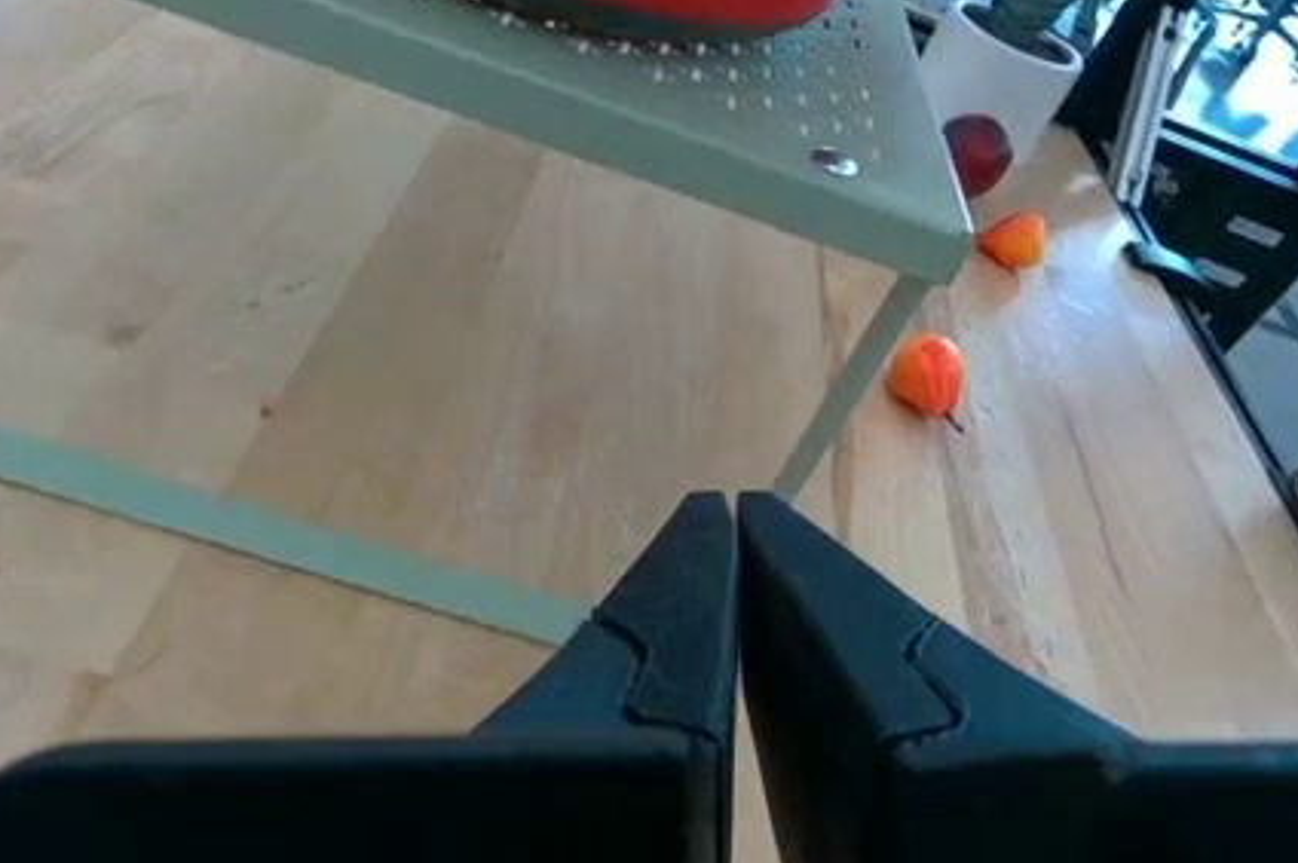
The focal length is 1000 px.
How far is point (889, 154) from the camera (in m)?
0.205
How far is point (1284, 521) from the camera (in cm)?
44.2
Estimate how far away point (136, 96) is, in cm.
39.8
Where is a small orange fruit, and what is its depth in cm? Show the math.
Location: (929, 371)
Opposite edges: (915, 412), (940, 336)
Size in the image = √((940 - 915)² + (412 - 336)²) = 80 px
Physical size ≈ 3.3 cm
Distance from the camera = focal length · physical size / size in the image = 1000 · 3.3 / 80 = 41.2 cm
